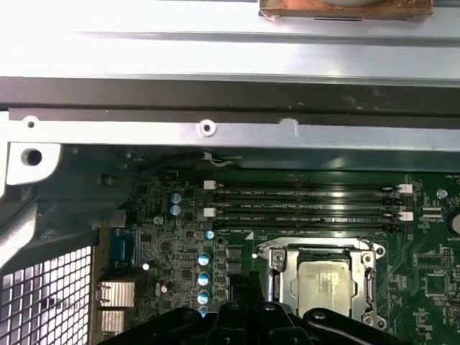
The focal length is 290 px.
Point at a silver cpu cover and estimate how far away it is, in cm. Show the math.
Location: (328, 273)
Endpoints: (268, 281), (375, 283)
Size in the image = sqrt((375 - 268)**2 + (283 - 281)**2) = 107 px
Real size ~ 8.2 cm
Distance from the camera = focal length * real size / size in the image = 290 * 8.2 / 107 = 22.2 cm
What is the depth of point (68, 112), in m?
0.080
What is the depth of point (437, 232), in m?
0.226
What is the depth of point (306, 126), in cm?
8.0
